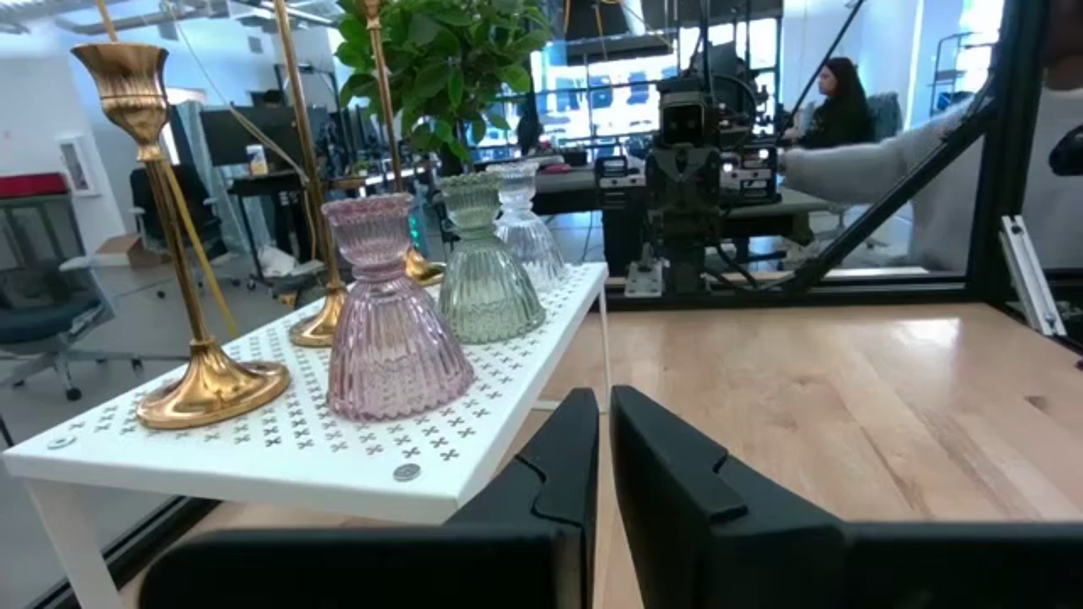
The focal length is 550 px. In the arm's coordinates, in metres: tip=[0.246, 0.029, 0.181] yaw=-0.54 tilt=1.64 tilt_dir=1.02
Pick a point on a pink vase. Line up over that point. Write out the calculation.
Pink vase: at (400, 366)
Where the gripper would land: below the picture
Error right in the picture ≈ -0.075 m
Error up in the picture ≈ 0.118 m
Picture right, in the arm's axes = (cos(yaw), sin(yaw)) = (cos(-0.54), sin(-0.54)) = (0.858, -0.514)
Picture up, in the arm's axes = (-sin(yaw), cos(yaw)) = (0.514, 0.858)
Move = error right * picture right + error up * picture up = -0.075 * (0.858, -0.514) + 0.118 * (0.514, 0.858) = (-0.004, 0.140) m
Goal = tip + move = (0.246, 0.029) + (-0.004, 0.140) = (0.242, 0.169) m
Length of the move = sqrt((-0.004)^2 + 0.140^2) = 0.140 m
Lined up already (within 0.02 m)? 0.140 >= 0.02, so no
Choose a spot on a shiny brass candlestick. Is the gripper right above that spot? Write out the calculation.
Shiny brass candlestick: at (224, 388)
Where the gripper would land: below the picture
Error right in the picture ≈ -0.164 m
Error up in the picture ≈ 0.134 m
Picture right, in the arm's axes = (cos(yaw), sin(yaw)) = (cos(-0.54), sin(-0.54)) = (0.858, -0.514)
Picture up, in the arm's axes = (-sin(yaw), cos(yaw)) = (0.514, 0.858)
Move = error right * picture right + error up * picture up = -0.164 * (0.858, -0.514) + 0.134 * (0.514, 0.858) = (-0.072, 0.199) m
Goal = tip + move = (0.246, 0.029) + (-0.072, 0.199) = (0.174, 0.228) m
Length of the move = sqrt((-0.072)^2 + 0.199^2) = 0.212 m
Lined up (within 0.02 m)? 0.212 >= 0.02, so no
